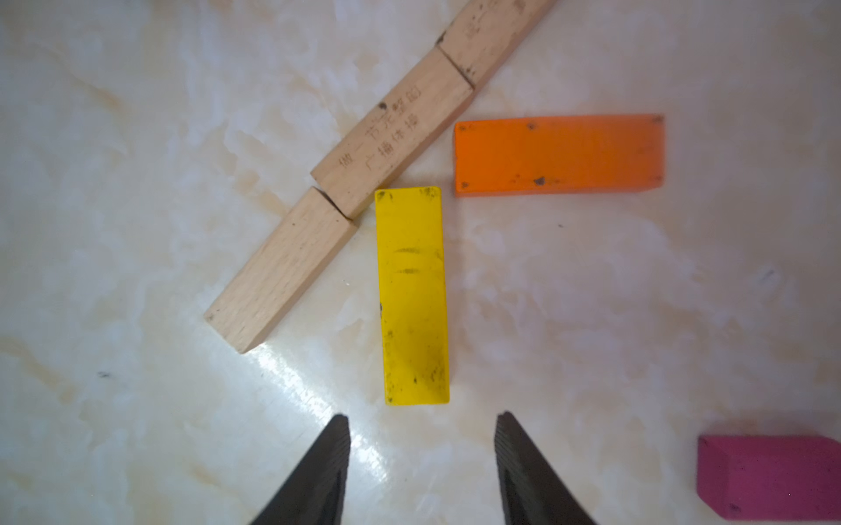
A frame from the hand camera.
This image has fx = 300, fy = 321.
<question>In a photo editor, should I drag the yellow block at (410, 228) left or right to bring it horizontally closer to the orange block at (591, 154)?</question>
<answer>right</answer>
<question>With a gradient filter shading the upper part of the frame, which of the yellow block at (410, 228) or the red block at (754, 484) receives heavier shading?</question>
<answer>the yellow block</answer>
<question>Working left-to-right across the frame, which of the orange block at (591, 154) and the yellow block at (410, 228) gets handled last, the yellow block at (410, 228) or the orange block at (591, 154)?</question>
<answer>the orange block</answer>
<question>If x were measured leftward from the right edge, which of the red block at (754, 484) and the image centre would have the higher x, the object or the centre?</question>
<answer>the centre</answer>
